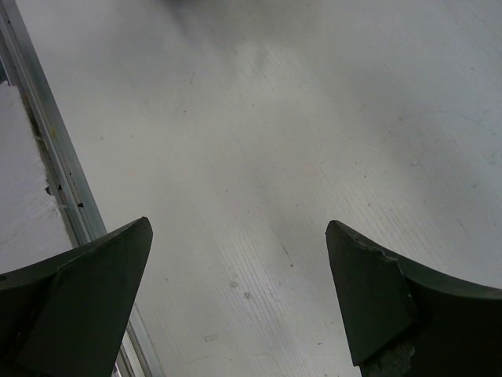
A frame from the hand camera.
### How far must the jaws travel forward to reach the level of the metal rail @ (48,158)? Answer in a sentence.
For the fingertips to be even with the metal rail @ (48,158), the arm must advance 0.174 meters.

### How far left or right of the fingertips is the metal rail @ (48,158)? Answer in a sentence.
The left-right offset of the metal rail @ (48,158) with respect to the end effector is 0.233 meters to the left.

